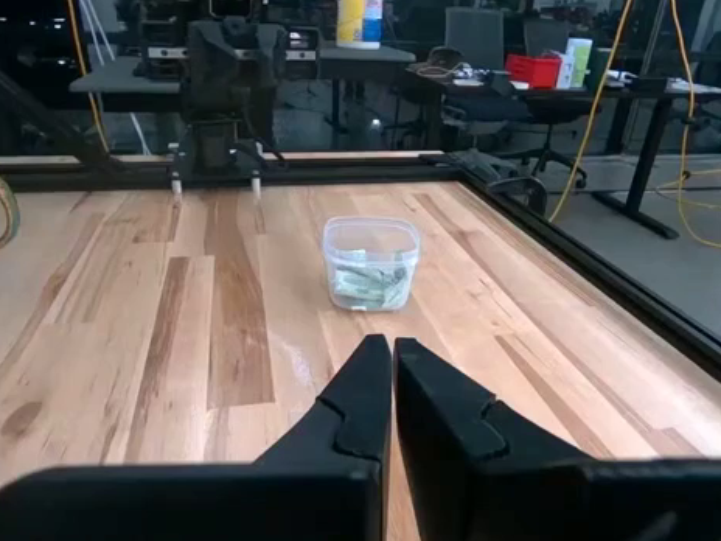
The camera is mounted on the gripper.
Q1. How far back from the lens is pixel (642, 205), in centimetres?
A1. It's about 328 cm away.

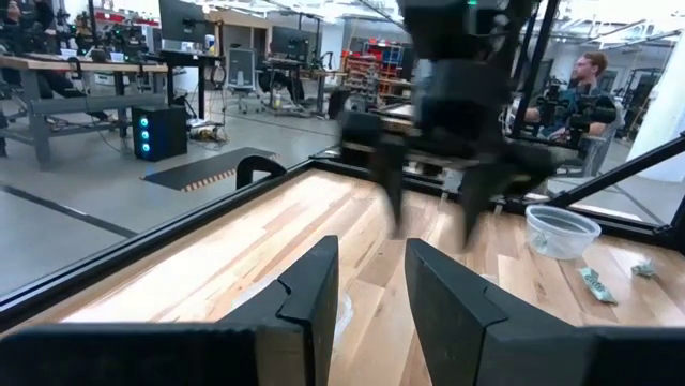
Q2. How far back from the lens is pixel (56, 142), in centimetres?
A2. It's about 330 cm away.

